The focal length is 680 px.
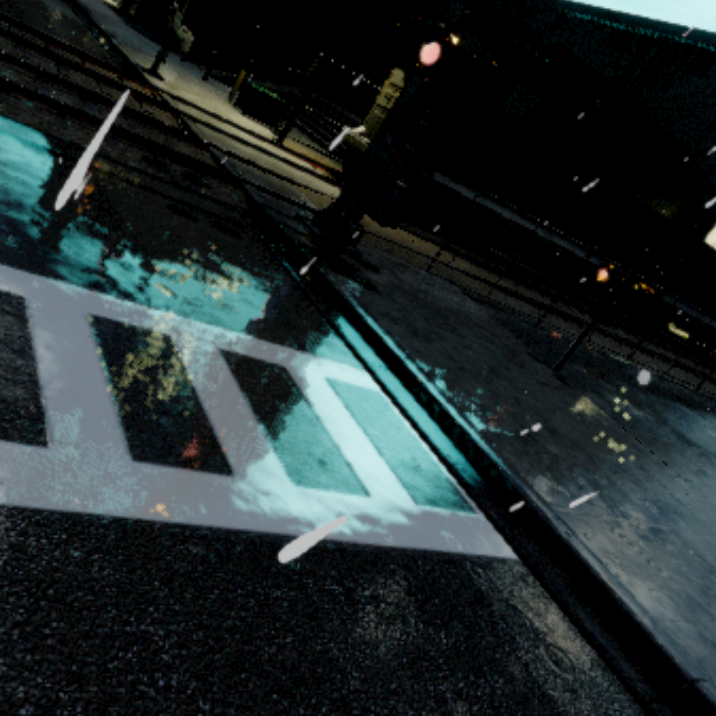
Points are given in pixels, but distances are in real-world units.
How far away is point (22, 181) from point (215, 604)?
581 cm

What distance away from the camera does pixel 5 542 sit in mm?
3335

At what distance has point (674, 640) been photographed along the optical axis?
250 inches

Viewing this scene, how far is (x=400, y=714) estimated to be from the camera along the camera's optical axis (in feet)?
13.5

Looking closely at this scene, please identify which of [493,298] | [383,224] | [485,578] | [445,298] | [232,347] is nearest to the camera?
[485,578]

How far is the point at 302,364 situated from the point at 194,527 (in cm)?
343

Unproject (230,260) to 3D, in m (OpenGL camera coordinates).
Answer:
(-1.80, 1.38, -9.22)

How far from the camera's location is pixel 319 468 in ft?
19.3

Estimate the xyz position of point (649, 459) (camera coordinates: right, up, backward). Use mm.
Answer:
(4255, -1447, -11421)

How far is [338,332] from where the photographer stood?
9.03 metres

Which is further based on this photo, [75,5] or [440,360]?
[75,5]

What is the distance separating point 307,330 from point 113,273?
2.68 m

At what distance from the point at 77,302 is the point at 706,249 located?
28332mm

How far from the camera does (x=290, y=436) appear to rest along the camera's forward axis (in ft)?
19.8

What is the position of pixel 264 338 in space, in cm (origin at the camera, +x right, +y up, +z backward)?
(-108, 24, -755)

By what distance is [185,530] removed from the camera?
4.25 meters

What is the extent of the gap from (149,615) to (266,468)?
1.92 meters

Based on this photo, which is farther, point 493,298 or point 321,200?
point 493,298

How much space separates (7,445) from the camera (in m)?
3.87

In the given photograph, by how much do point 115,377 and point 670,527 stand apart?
694 cm

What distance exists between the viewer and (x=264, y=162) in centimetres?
1629

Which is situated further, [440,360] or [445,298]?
[445,298]

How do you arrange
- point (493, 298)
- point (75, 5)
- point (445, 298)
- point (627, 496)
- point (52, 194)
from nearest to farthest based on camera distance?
point (52, 194) → point (627, 496) → point (445, 298) → point (493, 298) → point (75, 5)
